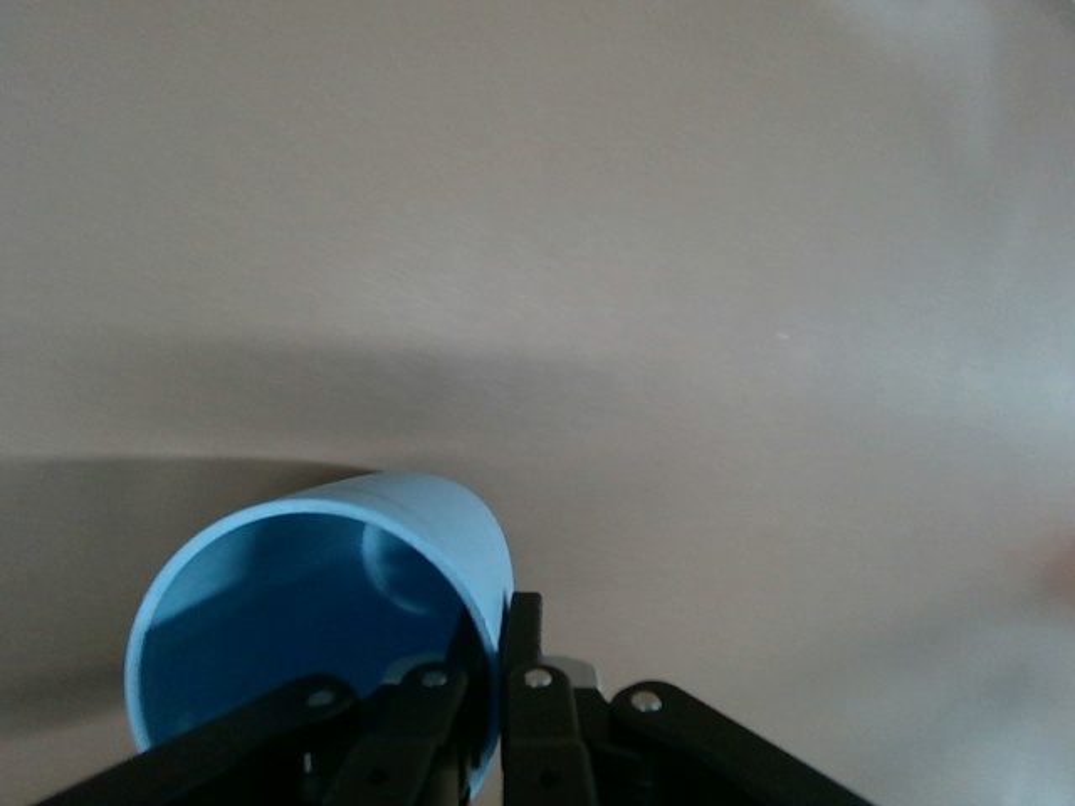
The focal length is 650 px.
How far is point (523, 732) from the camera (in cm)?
10.2
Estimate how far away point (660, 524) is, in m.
0.323
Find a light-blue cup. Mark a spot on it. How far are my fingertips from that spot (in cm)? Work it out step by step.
Where the fingertips would meet: at (501, 656), depth: about 16.4 cm
Light-blue cup: at (348, 578), depth: about 20.8 cm
Ahead = object depth - fingertip depth = 20.8 - 16.4 = 4.4 cm
Right of the fingertips: about -5.2 cm
Down from the fingertips: about -0.8 cm
Straight-line distance = sqrt(ahead^2 + right^2 + down^2) = sqrt(4.4^2 + (-5.2)^2 + (-0.8)^2) = 6.9 cm
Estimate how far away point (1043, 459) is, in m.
0.605
